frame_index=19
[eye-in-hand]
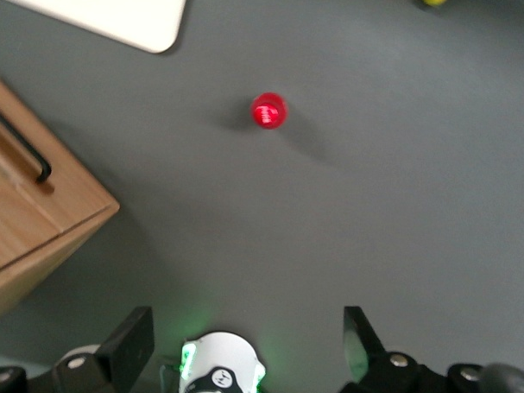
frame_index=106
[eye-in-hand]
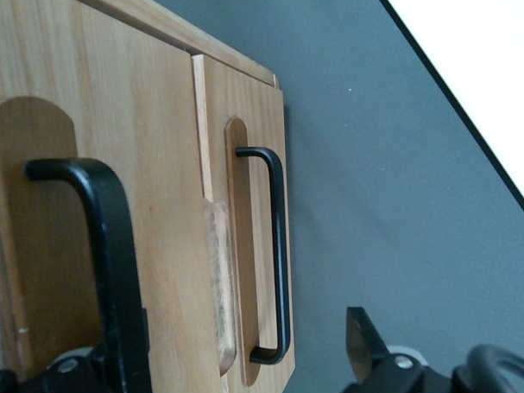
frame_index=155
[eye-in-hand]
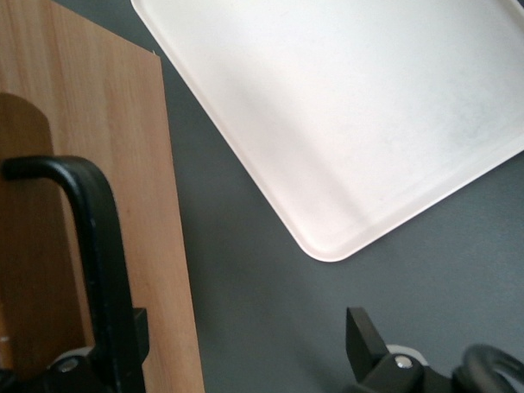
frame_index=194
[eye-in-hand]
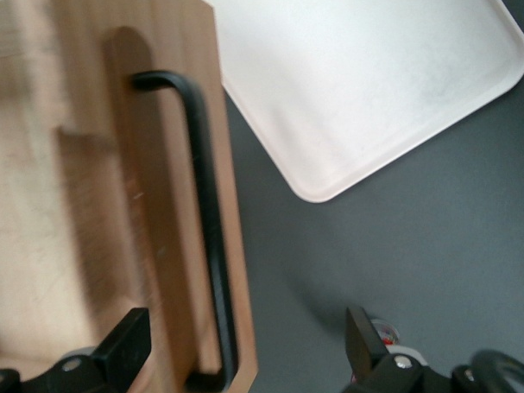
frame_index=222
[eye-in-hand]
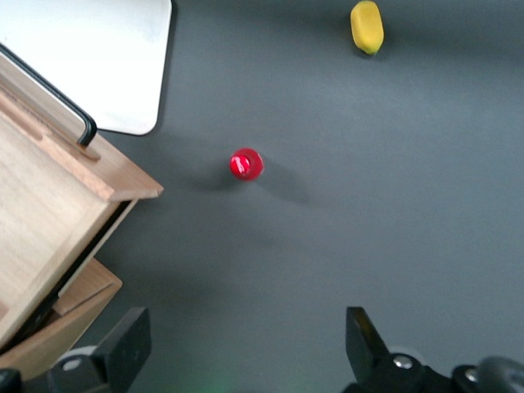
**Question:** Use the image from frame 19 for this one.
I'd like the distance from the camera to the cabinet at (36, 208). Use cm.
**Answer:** Depth: 48.0 cm.

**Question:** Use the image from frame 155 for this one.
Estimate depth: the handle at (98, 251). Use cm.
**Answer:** 9.6 cm.

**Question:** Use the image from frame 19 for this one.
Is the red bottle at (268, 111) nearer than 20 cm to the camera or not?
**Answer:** Nope.

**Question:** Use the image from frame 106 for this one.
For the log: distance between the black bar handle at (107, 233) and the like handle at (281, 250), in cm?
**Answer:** Roughly 15.6 cm in a straight line.

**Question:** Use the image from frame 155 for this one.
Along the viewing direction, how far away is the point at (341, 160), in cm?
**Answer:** The depth is 32.8 cm.

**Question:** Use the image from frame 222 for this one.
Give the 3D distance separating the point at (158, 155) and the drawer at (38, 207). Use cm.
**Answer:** ~24.5 cm

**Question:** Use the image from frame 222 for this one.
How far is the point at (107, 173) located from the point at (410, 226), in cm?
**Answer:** Around 53.8 cm, point to point.

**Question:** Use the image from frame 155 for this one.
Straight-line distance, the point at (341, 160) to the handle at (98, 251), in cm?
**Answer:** Just about 26.8 cm.

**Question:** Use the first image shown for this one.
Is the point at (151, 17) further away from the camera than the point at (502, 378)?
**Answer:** Yep.

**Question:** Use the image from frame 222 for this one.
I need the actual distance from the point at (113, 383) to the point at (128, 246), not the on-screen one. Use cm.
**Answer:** Around 59.7 cm.

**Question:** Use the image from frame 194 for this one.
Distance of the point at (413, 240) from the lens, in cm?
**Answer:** Close to 38.3 cm.

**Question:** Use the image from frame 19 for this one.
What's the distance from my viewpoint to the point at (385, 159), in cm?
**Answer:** The depth is 60.3 cm.

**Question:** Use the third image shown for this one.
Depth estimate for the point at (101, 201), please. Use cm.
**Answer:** Roughly 10.0 cm.

